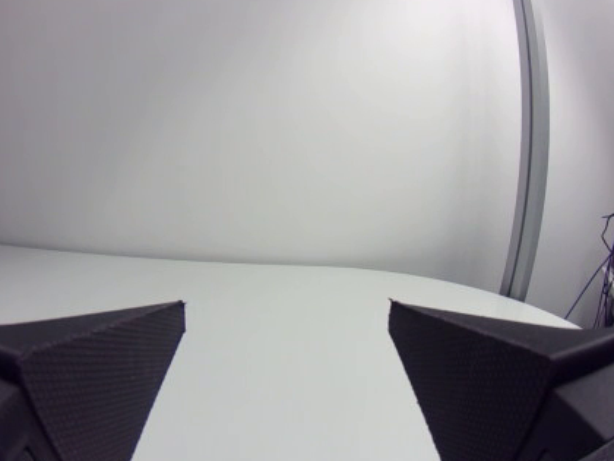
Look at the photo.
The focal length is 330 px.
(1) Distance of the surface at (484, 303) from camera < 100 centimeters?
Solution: yes
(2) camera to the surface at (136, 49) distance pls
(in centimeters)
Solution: about 64.5 centimeters
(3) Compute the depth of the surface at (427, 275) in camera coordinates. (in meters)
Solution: about 0.859 meters
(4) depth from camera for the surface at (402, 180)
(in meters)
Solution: about 0.792 meters
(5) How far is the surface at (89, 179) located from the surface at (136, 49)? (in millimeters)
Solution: about 347 millimeters
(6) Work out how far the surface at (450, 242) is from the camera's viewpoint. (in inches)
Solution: about 33.3 inches
